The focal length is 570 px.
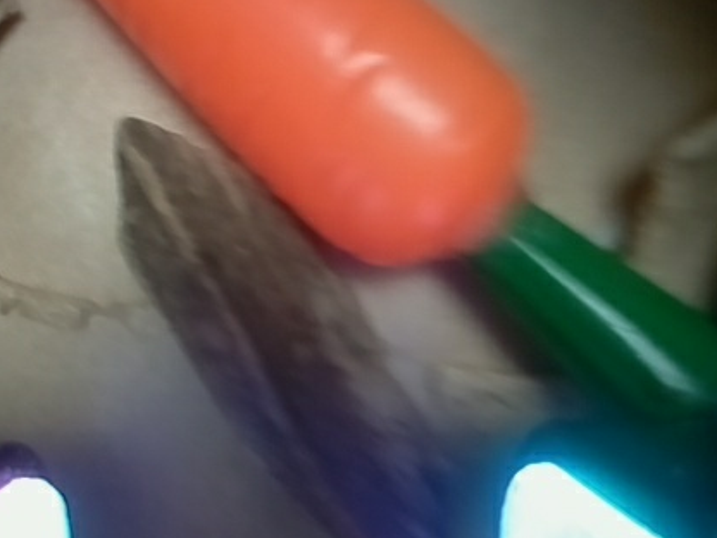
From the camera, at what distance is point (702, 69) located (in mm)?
98

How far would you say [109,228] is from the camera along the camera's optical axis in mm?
81

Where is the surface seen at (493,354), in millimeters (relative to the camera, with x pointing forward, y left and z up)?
(90, -21, -13)

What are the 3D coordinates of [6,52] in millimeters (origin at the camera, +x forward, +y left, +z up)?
(78, 53, 33)

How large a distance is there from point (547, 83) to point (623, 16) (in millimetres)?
18

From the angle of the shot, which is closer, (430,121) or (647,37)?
(430,121)

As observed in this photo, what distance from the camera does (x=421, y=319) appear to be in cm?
8.8

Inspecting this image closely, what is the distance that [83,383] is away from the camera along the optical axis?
0.080 meters

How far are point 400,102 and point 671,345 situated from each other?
0.150 feet

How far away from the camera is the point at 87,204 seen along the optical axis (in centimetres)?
8.1

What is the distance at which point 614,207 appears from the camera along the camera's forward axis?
9.4cm

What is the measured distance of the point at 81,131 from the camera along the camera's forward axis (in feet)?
0.265

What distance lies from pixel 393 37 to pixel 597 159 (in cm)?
4.2

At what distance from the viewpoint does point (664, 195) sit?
0.309 feet

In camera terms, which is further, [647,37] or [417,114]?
[647,37]

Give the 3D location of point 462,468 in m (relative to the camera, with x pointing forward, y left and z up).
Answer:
(0.089, -0.016, -0.030)

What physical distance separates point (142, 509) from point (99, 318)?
0.030 m

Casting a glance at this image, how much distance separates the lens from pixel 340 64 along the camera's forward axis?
7.0 centimetres

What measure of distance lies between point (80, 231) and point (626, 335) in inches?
3.02
